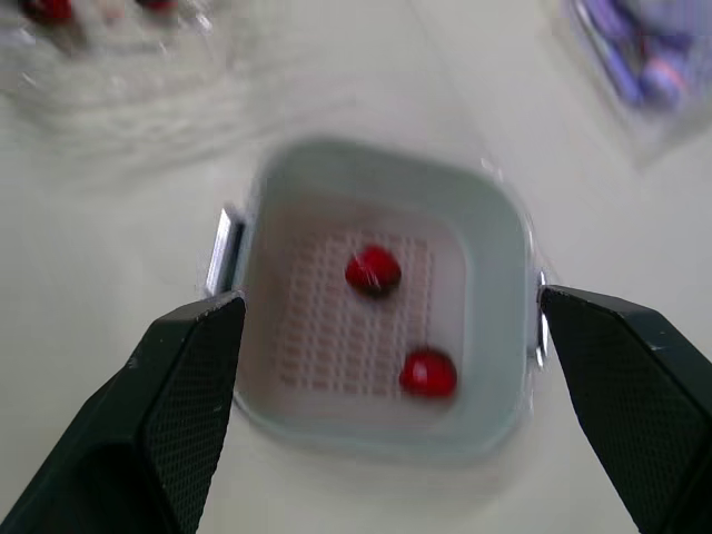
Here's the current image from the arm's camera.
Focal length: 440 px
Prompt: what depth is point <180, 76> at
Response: 27.1 cm

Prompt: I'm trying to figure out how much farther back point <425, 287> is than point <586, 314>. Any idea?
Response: 19.4 cm

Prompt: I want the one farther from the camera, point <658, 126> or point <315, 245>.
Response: Point <658, 126>

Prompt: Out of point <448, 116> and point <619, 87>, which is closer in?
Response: Point <448, 116>

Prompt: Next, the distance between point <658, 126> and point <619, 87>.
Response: 4.6 cm

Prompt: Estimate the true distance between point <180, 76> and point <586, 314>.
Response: 27.5 cm

